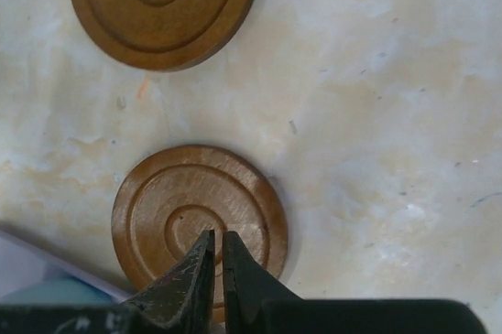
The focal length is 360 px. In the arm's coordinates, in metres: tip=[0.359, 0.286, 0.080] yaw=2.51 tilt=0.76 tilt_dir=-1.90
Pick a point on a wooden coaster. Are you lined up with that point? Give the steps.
Wooden coaster: pixel (199, 202)
Where the gripper would land, going straight down: (246, 207)
Offset right in the picture ≈ -0.028 m
Offset up in the picture ≈ 0.002 m
Picture right, in the arm's axes = (cos(yaw), sin(yaw)) = (cos(2.51), sin(2.51)) = (-0.807, 0.590)
Picture up, in the arm's axes = (-sin(yaw), cos(yaw)) = (-0.590, -0.807)
Move = offset right · picture right + offset up · picture up = -0.028 · (-0.807, 0.590) + 0.002 · (-0.590, -0.807) = (0.021, -0.018) m
Target = tip + move = (0.359, 0.286) + (0.021, -0.018) = (0.380, 0.268) m
Distance to move = √(0.021² + (-0.018)²) = 0.028 m
Lined up (within 0.02 m)? 0.028 ≥ 0.02, so no
